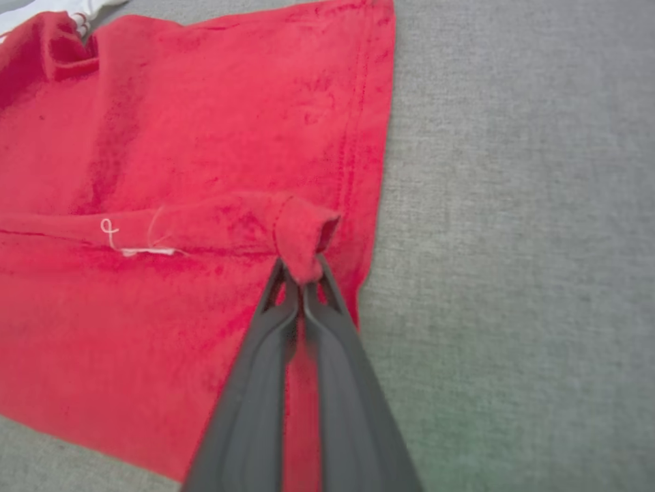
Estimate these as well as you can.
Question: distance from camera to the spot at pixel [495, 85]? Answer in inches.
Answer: 6.2

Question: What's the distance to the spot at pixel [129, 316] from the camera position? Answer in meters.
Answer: 0.133

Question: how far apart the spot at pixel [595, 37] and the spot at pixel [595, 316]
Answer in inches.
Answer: 5.5

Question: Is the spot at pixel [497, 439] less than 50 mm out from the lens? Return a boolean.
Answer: False

